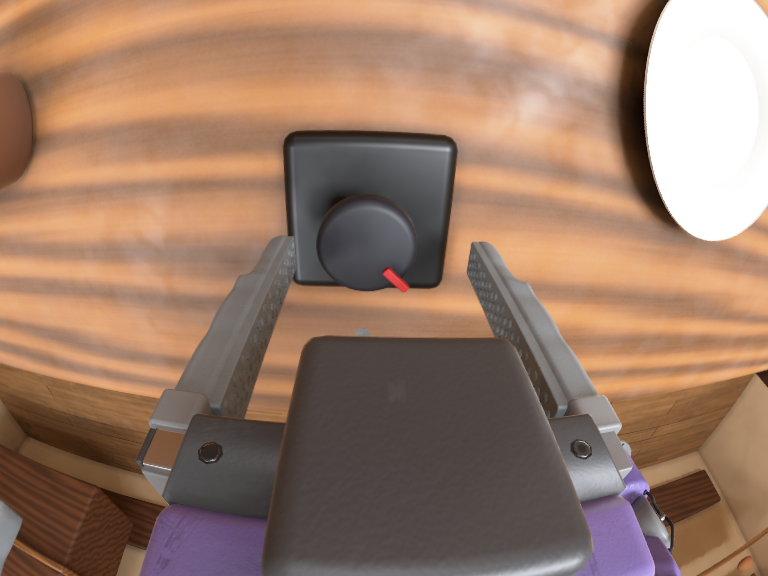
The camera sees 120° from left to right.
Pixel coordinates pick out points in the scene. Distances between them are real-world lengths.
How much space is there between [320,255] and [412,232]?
0.040m

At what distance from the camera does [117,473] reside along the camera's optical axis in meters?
1.955

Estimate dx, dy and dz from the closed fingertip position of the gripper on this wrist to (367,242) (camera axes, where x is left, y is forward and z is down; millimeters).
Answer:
(6, -16, -3)

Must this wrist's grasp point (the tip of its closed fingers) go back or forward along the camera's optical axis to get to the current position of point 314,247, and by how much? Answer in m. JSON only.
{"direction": "forward", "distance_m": 0.027}

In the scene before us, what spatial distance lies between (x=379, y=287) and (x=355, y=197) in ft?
0.136

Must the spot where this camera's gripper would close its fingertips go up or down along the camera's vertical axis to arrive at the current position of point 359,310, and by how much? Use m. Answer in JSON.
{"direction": "down", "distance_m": 0.030}

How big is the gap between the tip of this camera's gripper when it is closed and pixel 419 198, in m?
0.038

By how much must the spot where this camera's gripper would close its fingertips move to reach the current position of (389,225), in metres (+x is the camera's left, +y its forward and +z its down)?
(-0.003, -0.020, -0.010)

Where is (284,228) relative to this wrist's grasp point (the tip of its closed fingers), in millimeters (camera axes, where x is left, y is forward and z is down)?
(55, 30, -18)

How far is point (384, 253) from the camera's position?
0.508 feet

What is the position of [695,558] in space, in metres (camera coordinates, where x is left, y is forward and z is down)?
(-2.214, 1.390, 1.922)

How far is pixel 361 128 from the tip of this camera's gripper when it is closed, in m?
0.065

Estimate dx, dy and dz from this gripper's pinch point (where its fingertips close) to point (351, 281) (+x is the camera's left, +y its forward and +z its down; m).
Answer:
(0.014, -0.007, 0.013)

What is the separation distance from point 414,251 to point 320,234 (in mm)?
41

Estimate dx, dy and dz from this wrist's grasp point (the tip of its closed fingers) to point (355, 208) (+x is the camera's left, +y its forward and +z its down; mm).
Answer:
(11, -24, -16)

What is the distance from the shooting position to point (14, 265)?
0.653ft

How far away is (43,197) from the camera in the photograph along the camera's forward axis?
17.4 cm

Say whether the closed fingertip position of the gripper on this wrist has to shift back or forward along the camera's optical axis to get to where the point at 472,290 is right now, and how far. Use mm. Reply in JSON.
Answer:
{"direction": "forward", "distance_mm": 54}

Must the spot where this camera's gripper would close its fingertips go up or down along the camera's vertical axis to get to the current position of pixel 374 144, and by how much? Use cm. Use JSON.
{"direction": "up", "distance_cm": 5.4}

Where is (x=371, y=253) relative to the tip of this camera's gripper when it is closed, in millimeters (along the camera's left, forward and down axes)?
(5, -13, 1)
